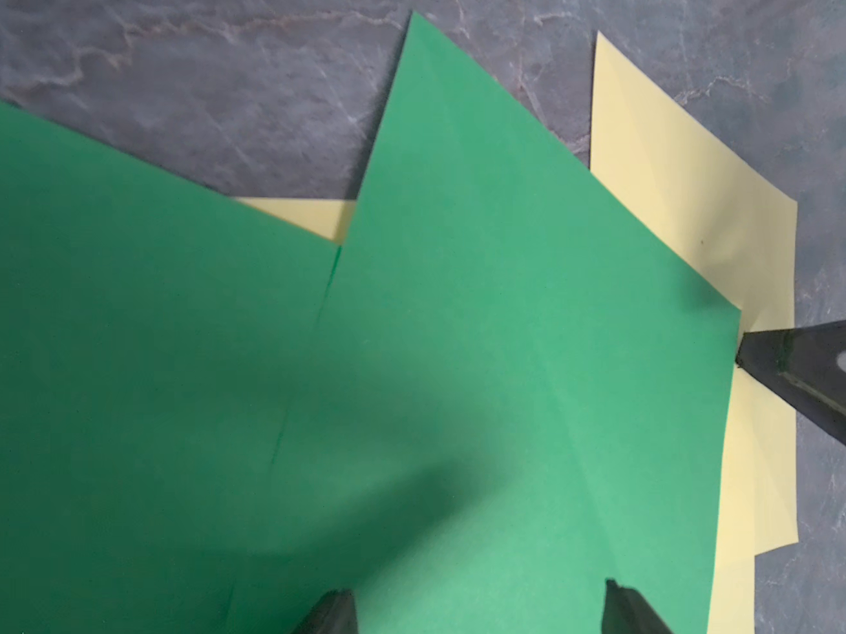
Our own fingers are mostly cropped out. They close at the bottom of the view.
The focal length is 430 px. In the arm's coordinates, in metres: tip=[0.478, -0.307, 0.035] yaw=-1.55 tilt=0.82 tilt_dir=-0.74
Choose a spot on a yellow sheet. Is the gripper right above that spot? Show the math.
Yellow sheet: at (707, 204)
Where the gripper would land: (430, 594)
Offset right in the picture ≈ 0.145 m
Offset up in the picture ≈ 0.133 m
Picture right, in the arm's axes = (cos(yaw), sin(yaw)) = (cos(-1.55), sin(-1.55)) = (0.021, -1.000)
Picture up, in the arm's axes = (-sin(yaw), cos(yaw)) = (1.000, 0.021)
Move = offset right × picture right + offset up × picture up = 0.145 × (0.021, -1.000) + 0.133 × (1.000, 0.021) = (0.136, -0.142) m
Target = tip + move = (0.478, -0.307) + (0.136, -0.142) = (0.614, -0.449) m
Distance to move = √(0.136² + (-0.142)²) = 0.197 m
Lined up (within 0.02 m)? 0.197 ≥ 0.02, so no
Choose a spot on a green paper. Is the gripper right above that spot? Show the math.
Green paper: at (543, 336)
Where the gripper would land: (430, 594)
Offset right in the picture ≈ 0.039 m
Offset up in the picture ≈ 0.065 m
Picture right, in the arm's axes = (cos(yaw), sin(yaw)) = (cos(-1.55), sin(-1.55)) = (0.021, -1.000)
Picture up, in the arm's axes = (-sin(yaw), cos(yaw)) = (1.000, 0.021)
Move = offset right × picture right + offset up × picture up = 0.039 × (0.021, -1.000) + 0.065 × (1.000, 0.021) = (0.066, -0.038) m
Target = tip + move = (0.478, -0.307) + (0.066, -0.038) = (0.544, -0.345) m
Distance to move = √(0.066² + (-0.038)²) = 0.076 m
Lined up (within 0.02 m)? 0.076 ≥ 0.02, so no
